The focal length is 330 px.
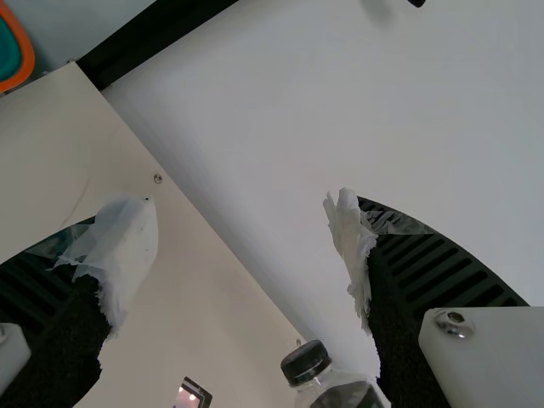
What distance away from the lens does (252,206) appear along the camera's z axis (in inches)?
21.01

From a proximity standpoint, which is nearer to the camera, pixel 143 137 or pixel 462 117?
pixel 462 117

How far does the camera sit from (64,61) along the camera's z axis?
0.429m

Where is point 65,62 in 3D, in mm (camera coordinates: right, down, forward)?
(-270, -178, 430)

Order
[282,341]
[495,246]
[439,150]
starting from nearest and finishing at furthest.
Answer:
[439,150]
[495,246]
[282,341]

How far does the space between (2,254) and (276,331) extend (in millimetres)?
446

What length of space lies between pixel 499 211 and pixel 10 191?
0.562m

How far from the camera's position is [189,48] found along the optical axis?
39.6cm

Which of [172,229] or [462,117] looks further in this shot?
[172,229]

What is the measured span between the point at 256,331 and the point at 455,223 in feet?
1.162

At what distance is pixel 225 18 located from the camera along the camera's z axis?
365mm

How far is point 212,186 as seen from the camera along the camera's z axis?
52.4 centimetres

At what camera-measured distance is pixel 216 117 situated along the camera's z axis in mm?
447

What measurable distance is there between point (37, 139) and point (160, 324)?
0.246m

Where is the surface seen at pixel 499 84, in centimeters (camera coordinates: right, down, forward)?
(24.2, -12.1, 34.9)

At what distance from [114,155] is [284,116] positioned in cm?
21.5

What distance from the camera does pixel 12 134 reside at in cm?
31.1

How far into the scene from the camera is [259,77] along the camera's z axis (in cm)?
40.0

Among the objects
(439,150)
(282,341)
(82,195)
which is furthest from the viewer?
(282,341)

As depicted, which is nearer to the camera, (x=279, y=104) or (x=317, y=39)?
(x=317, y=39)

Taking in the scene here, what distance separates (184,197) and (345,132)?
24.4 cm

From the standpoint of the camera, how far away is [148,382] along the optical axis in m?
0.376

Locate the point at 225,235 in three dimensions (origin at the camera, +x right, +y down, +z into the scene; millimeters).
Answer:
(-81, 65, 585)
